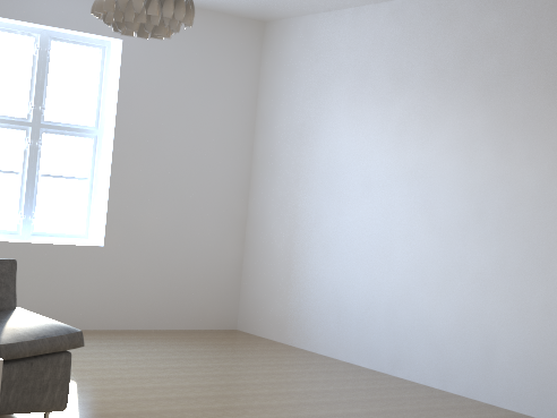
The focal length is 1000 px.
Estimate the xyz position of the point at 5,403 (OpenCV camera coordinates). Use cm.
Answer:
(-126, 90, 470)

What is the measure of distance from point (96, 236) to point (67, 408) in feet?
10.4

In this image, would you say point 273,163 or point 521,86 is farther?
point 273,163

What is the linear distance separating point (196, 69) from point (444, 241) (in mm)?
2917

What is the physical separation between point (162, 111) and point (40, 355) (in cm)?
401

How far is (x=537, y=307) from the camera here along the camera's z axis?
6254mm

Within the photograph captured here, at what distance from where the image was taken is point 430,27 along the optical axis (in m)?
7.23

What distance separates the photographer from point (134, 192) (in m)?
8.43

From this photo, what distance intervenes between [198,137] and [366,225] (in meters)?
1.89

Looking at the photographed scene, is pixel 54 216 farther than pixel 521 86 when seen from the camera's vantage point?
Yes

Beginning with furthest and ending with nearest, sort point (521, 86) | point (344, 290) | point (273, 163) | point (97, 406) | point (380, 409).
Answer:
point (273, 163), point (344, 290), point (521, 86), point (380, 409), point (97, 406)

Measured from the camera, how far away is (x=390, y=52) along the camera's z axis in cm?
759

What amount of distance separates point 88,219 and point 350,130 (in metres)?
2.33

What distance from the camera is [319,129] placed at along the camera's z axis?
8.26 meters

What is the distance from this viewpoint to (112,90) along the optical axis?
27.5 ft

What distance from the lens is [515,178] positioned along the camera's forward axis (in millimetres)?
6469

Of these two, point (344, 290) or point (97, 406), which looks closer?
point (97, 406)

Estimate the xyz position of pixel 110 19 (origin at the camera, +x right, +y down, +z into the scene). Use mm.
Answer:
(-572, -644, 3413)

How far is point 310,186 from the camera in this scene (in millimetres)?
8314

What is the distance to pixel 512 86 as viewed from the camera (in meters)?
6.54

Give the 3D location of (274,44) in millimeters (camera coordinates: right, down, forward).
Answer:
(-35, -1462, 8904)

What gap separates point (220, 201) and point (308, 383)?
8.58 feet

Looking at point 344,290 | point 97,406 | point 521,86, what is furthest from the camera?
point 344,290
